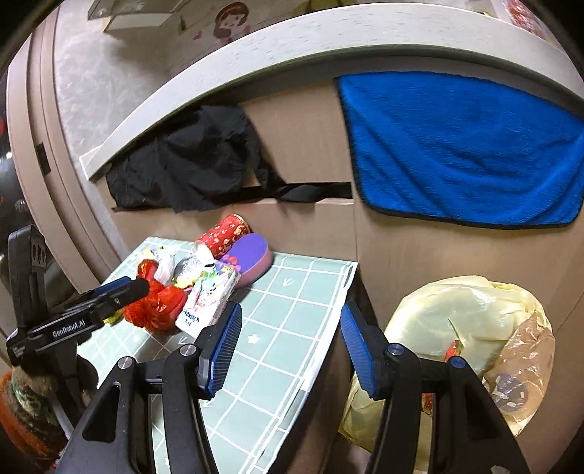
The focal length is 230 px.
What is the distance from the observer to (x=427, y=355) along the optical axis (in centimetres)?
19.6

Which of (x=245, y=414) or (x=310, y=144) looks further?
(x=310, y=144)

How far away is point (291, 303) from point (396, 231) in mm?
170

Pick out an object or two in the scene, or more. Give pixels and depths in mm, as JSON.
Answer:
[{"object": "blue towel", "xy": [464, 150], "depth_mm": 166}, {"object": "yellow bag", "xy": [456, 321], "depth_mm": 195}, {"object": "purple sponge", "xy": [252, 255], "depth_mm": 338}, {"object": "red wrapper", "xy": [453, 346], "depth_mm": 188}]

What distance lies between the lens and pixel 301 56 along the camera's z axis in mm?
168

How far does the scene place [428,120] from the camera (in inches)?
6.64

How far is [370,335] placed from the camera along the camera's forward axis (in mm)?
84

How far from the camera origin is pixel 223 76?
20.9cm

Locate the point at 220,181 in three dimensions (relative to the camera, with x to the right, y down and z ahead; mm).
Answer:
(-114, -105, 338)

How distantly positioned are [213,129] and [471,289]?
390 mm

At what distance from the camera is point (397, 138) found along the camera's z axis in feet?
0.638

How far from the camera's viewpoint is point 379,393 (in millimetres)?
59

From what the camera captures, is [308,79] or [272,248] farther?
[272,248]

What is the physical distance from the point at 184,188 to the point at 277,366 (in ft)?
1.099

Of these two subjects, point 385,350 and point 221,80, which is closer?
point 385,350

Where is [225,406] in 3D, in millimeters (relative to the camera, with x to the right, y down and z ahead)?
(-71, 170, 189)

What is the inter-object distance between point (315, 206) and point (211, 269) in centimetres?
17.0

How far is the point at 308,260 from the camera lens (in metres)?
0.344
